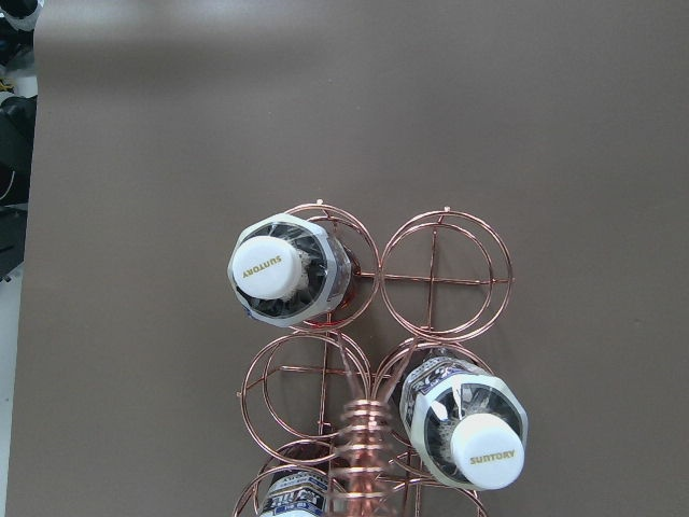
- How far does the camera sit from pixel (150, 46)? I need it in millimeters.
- Approximately 479 mm.
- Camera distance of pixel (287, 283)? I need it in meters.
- Approximately 0.245 m.
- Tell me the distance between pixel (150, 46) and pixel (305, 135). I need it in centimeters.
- Approximately 17.6 cm.
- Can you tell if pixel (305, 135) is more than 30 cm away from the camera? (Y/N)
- Y.
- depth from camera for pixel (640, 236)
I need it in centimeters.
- Approximately 42.8 cm.
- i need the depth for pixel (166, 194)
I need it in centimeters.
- Approximately 46.9 cm.
